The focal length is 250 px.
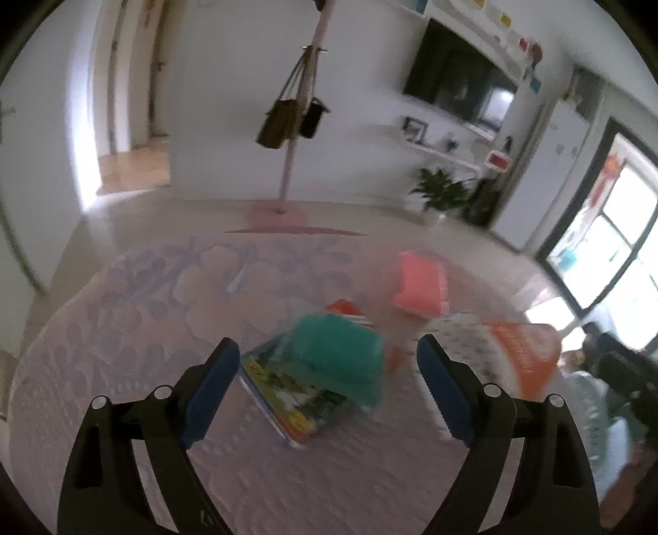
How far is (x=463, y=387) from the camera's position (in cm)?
7.1

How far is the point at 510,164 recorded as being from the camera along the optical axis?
193.1 centimetres

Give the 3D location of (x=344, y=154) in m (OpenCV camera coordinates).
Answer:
(0.101, -0.767, 1.524)

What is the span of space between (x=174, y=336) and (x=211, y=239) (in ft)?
0.325

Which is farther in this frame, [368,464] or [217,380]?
[368,464]

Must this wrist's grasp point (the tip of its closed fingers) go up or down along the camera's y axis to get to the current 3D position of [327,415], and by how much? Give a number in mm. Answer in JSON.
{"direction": "down", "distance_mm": 44}

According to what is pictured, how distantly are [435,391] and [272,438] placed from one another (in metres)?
0.096

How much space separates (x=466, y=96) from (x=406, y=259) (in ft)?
6.182

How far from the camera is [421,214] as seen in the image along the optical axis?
2.015 m

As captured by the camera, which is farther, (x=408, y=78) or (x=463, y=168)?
(x=463, y=168)

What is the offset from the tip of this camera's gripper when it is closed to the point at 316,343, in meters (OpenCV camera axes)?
(-0.006, 0.003, 0.001)

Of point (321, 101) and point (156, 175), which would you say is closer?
point (321, 101)

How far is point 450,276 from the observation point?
25.6 centimetres

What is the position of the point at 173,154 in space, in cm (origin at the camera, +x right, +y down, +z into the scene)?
(-91.7, -69.4, 117.2)

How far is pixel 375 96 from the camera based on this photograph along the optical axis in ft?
4.153

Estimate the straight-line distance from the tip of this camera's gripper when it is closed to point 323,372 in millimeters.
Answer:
18

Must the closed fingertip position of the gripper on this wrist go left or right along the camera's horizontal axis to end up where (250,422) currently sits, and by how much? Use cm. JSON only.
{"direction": "left", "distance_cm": 4.6}

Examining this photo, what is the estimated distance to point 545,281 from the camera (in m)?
2.002

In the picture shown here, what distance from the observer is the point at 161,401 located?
6.1 cm

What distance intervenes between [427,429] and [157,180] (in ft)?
7.130

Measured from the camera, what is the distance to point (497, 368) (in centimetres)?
13.0

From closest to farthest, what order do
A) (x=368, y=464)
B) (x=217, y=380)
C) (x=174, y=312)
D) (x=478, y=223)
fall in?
(x=217, y=380)
(x=368, y=464)
(x=174, y=312)
(x=478, y=223)

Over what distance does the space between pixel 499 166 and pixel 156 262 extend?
251.9 cm

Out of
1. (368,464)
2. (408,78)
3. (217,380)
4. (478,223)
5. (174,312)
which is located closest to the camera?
(217,380)

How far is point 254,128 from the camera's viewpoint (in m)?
1.218

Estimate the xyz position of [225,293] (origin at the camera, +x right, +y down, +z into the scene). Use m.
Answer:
(-0.078, 0.016, 0.180)

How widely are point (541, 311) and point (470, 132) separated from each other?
5.328ft
